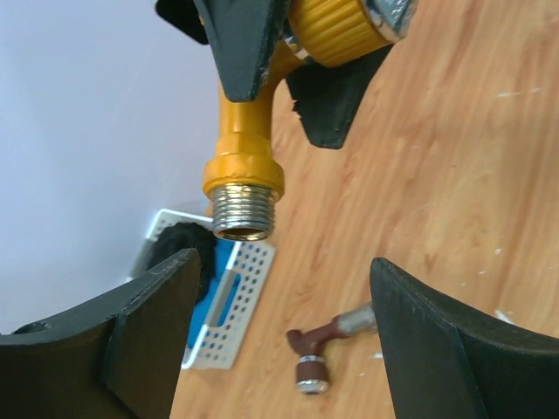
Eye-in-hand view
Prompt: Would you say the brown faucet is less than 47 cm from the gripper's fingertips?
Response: Yes.

